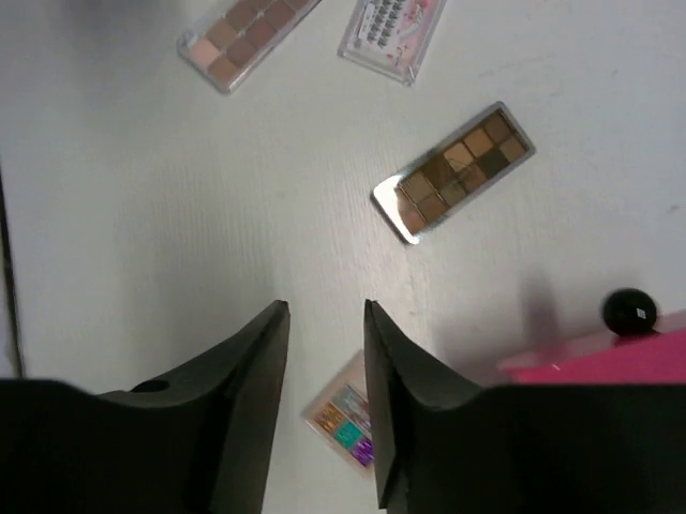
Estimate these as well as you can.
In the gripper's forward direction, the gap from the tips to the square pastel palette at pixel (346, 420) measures 2.7 cm.
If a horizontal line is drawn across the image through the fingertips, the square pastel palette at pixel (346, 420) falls below it.
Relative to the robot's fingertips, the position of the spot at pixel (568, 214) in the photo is higher.
